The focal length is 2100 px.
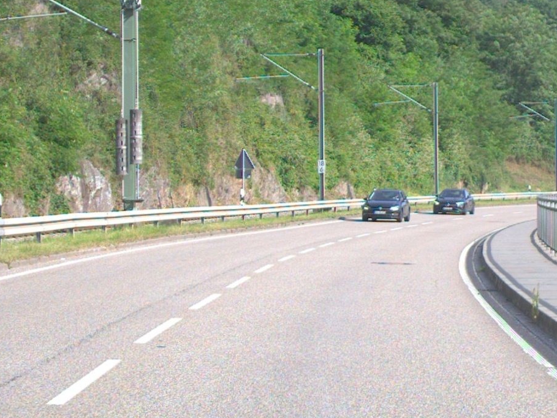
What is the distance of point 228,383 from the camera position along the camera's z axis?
16.6 meters

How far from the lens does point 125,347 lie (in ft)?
64.9

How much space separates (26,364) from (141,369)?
1.12 meters

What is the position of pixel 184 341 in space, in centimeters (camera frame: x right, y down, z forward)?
(-93, 130, 2081)

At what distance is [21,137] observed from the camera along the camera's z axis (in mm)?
71319

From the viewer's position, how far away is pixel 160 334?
70.6 ft

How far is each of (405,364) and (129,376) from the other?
281 cm

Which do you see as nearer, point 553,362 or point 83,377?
point 83,377

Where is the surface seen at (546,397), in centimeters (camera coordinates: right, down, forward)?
(204, 142, 1588)

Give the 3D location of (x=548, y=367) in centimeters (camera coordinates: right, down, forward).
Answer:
(240, 140, 1861)

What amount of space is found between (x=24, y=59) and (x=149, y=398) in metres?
65.5

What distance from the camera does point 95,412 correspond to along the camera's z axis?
14273 mm

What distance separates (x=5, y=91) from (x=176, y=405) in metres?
59.6

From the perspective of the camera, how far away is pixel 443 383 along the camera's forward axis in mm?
16965

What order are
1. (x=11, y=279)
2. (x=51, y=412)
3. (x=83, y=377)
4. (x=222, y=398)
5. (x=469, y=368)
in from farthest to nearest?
(x=11, y=279)
(x=469, y=368)
(x=83, y=377)
(x=222, y=398)
(x=51, y=412)

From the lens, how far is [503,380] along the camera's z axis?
57.0 ft

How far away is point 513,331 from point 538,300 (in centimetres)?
498

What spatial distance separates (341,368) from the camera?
59.5 ft

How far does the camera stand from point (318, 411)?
14608 mm

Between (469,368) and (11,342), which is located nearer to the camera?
(469,368)

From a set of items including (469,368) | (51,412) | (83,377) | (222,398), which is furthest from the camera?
(469,368)

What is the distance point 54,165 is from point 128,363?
60327mm

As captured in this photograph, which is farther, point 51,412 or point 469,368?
point 469,368
